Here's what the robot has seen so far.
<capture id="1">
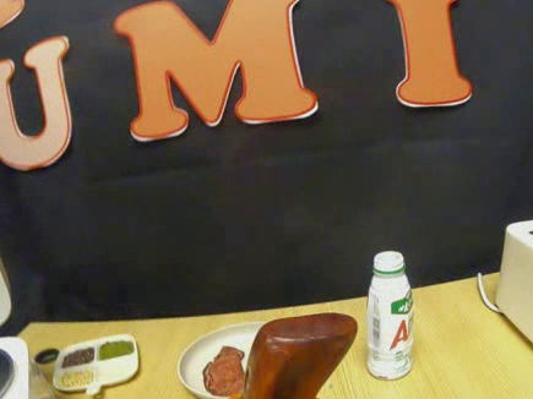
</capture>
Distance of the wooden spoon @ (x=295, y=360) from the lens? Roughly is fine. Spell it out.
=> one hundred millimetres
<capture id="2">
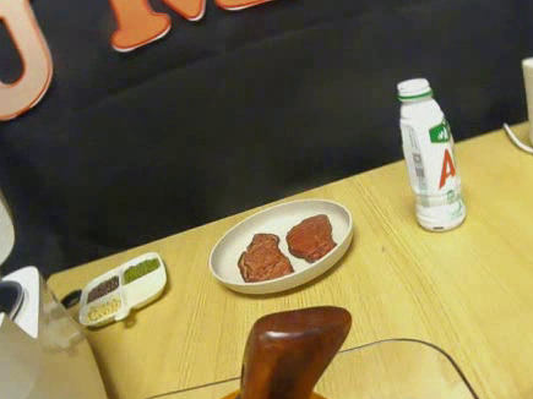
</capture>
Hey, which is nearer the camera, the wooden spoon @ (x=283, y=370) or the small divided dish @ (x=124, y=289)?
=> the wooden spoon
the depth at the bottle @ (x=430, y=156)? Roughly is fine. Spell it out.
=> four hundred seventeen millimetres
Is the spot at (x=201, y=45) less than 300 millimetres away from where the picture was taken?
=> no
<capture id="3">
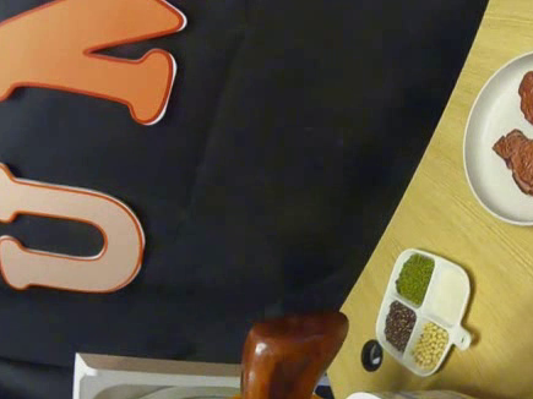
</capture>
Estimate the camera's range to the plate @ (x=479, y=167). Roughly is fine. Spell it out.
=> four hundred twenty-seven millimetres
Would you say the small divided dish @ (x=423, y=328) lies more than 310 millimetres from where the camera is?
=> yes
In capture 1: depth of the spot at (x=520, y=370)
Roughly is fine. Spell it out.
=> four hundred two millimetres
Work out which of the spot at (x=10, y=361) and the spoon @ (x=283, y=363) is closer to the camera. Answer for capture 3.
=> the spoon @ (x=283, y=363)
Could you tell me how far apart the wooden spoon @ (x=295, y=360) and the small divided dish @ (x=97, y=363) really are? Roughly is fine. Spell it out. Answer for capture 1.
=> six hundred thirty-three millimetres
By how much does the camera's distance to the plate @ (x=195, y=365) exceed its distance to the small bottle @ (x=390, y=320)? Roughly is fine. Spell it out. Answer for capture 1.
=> one hundred six millimetres
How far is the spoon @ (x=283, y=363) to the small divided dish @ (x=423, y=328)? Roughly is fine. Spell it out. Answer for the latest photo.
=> four hundred thirty-three millimetres
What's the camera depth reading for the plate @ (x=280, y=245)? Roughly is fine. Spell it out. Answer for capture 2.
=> five hundred sixty-five millimetres
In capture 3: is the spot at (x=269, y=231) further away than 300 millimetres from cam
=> yes
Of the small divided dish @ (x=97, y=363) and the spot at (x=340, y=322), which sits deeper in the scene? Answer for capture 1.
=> the small divided dish @ (x=97, y=363)
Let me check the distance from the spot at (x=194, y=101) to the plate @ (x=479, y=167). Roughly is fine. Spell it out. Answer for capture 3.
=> four hundred four millimetres
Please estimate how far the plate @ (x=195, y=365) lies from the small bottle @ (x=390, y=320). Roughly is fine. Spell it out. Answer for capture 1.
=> three hundred twelve millimetres
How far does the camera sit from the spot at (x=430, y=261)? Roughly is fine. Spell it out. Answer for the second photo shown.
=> four hundred fourteen millimetres
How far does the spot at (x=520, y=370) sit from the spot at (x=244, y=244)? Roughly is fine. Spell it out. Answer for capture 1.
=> five hundred eighty-one millimetres
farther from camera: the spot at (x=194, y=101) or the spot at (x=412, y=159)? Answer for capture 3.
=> the spot at (x=412, y=159)
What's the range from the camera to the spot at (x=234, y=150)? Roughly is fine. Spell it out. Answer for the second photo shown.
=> seven hundred seventy-six millimetres
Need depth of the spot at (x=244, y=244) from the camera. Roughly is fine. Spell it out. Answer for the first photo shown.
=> eight hundred five millimetres
